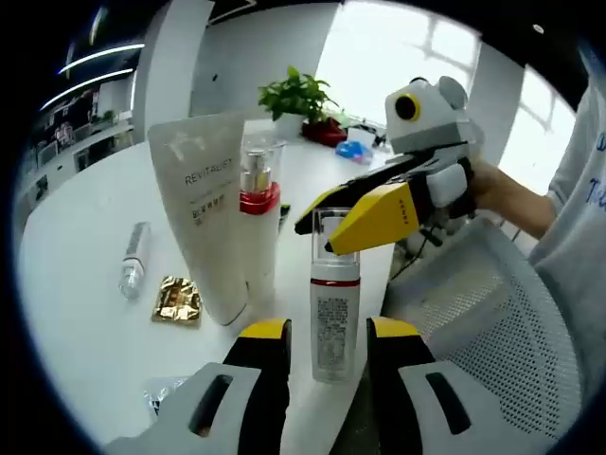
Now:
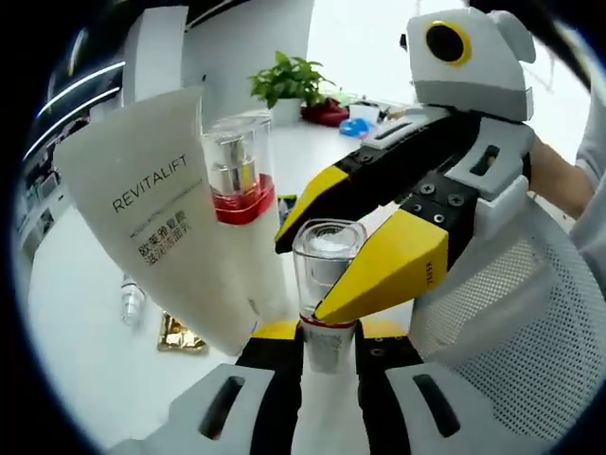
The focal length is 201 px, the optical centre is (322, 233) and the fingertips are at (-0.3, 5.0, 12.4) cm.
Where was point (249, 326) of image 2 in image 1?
[241, 305]
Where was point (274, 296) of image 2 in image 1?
[264, 283]
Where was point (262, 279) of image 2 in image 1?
[259, 264]
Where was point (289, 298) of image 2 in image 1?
[275, 287]
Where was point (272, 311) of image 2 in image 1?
[260, 296]
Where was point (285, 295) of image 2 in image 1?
[272, 284]
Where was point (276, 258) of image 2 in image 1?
[271, 248]
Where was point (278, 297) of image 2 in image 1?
[268, 284]
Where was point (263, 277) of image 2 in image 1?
[260, 263]
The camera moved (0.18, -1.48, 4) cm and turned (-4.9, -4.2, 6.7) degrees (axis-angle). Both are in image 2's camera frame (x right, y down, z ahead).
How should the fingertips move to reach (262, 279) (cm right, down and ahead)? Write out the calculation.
Match in image 1: (259, 264)
Lens distortion: small
Corrected for the turn = (259, 264) rotated by (4.9, 4.2, -6.7) degrees = (278, 252)
Disparity in y = 252 - 279 = -27 px
Pixels from centre = 252 - 233 = 19 px
Depth = (focal length * move down - pixels from centre * move ahead) / disparity = (201 * (-1.48) - 19 * 4) / (-27) = (-297.48 - 76) / (-27) = -373.48 / (-27) = 13.8 cm
Right of the camera ≈ -4.3 cm
Down from the camera ≈ 3.3 cm
From the fingertips = (right, down, depth) - fingertips = (-4.3, 3.3, 13.8) - (-0.3, 5.0, 12.4) = (-4.0, -1.7, 1.4) cm
Would the fingertips close on that exact spot? maybe
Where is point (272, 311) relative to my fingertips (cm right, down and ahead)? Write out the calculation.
Match in image 1: (260, 296)
Lens distortion: small
Corrected for the turn = (260, 296) rotated by (4.9, 4.2, -6.7) degrees = (283, 282)
Disparity in y = 282 - 311 = -29 px
Pixels from centre = 282 - 233 = 49 px
Depth = (focal length * move down - pixels from centre * move ahead) / disparity = (201 * (-1.48) - 49 * 4) / (-29) = (-297.48 - 196) / (-29) = -493.48 / (-29) = 17.0 cm
Right of the camera ≈ -4.6 cm
Down from the camera ≈ 7.1 cm
From the fingertips = (right, down, depth) - fingertips = (-4.6, 7.1, 17.0) - (-0.3, 5.0, 12.4) = (-4.3, 2.1, 4.6) cm
Would the fingertips close on that exact spot? no
